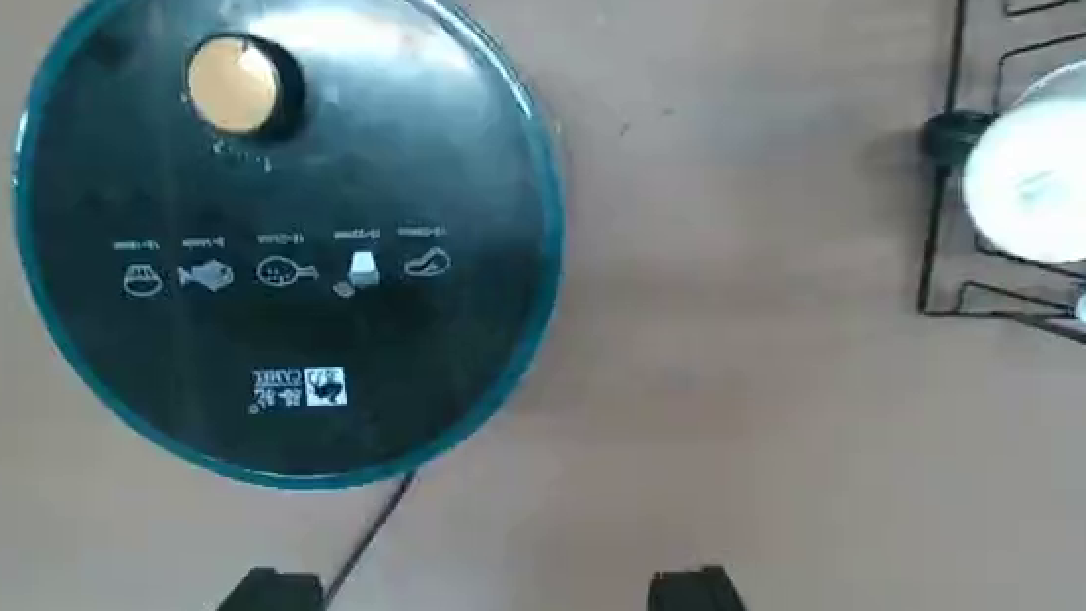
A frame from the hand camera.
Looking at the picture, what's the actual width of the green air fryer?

8.2 in.

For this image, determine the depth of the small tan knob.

10.0 in.

